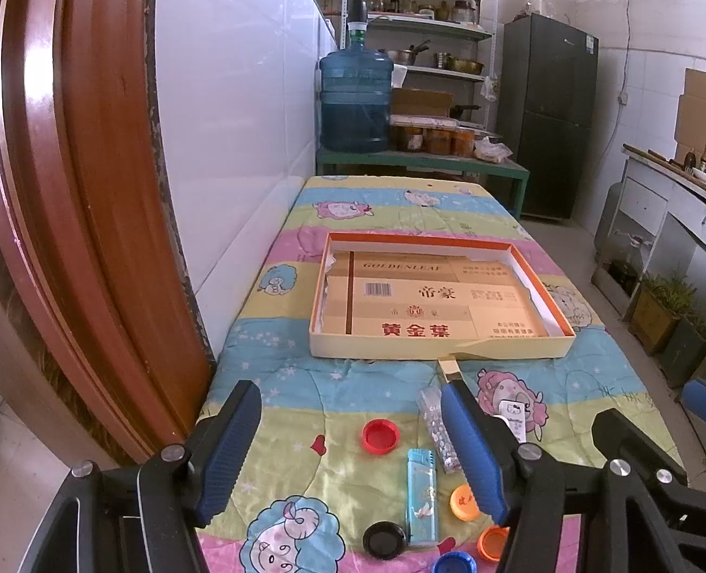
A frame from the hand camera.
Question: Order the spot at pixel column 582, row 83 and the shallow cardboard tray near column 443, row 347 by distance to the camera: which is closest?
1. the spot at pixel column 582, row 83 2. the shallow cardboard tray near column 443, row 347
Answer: 2

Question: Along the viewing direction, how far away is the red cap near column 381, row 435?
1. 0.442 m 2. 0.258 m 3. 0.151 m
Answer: 2

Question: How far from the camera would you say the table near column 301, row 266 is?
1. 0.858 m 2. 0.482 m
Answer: 2

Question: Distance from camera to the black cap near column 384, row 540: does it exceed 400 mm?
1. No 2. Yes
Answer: 1

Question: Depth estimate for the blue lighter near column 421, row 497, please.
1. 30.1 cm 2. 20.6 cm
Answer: 2

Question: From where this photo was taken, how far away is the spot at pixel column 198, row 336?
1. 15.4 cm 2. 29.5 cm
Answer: 2

